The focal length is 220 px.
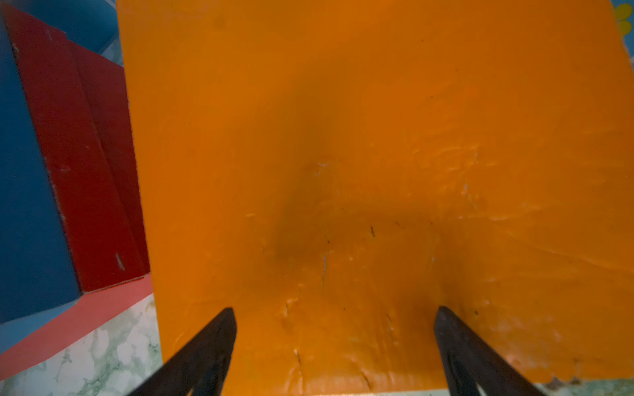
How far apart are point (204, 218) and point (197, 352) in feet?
0.228

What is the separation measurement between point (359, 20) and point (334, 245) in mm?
113

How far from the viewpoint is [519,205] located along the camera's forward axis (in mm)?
94

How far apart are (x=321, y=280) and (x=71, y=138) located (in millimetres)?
238

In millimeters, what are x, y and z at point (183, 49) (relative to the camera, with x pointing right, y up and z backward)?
(-94, 87, -142)

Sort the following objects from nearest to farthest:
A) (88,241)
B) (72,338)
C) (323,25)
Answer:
1. (323,25)
2. (88,241)
3. (72,338)

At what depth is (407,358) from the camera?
96mm

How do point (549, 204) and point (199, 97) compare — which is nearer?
point (549, 204)

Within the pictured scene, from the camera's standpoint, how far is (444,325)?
84 mm

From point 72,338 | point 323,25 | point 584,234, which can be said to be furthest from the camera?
point 72,338

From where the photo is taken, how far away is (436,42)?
0.361 ft

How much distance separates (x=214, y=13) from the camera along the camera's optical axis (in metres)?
0.139

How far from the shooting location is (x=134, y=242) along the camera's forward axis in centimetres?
18.9

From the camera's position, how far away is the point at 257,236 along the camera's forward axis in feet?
0.395

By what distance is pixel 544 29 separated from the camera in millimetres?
98

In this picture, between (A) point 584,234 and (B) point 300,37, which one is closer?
(A) point 584,234

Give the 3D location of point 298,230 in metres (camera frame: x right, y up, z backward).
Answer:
(-0.016, -0.018, -0.116)

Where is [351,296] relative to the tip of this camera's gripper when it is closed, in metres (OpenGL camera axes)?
(0.010, 0.006, -0.009)

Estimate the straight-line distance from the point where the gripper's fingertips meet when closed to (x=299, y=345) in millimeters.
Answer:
26

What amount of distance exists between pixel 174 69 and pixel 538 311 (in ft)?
0.734

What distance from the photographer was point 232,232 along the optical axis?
0.407 ft

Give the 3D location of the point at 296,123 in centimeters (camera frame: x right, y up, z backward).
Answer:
(-1.8, 3.7, -12.4)

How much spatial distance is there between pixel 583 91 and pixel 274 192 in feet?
0.476

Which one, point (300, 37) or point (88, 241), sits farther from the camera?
point (88, 241)

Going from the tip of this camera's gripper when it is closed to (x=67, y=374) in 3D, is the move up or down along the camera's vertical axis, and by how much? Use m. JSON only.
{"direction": "down", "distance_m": 0.172}

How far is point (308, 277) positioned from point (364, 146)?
0.068 m

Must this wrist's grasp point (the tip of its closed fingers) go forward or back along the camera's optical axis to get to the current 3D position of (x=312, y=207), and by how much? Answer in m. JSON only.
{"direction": "forward", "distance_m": 0.021}
